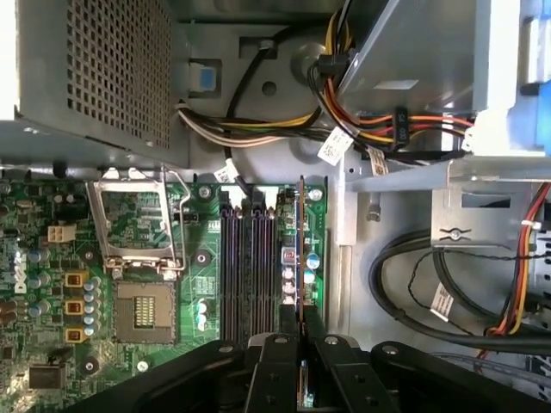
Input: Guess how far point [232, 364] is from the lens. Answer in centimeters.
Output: 10.3 cm.
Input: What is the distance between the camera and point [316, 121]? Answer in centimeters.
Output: 22.5 cm.
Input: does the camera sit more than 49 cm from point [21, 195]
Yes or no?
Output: No.
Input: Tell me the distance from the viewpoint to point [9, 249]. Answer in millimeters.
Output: 223 mm.
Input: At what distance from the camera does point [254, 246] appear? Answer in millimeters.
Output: 216 mm.
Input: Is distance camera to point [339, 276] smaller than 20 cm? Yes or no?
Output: No.
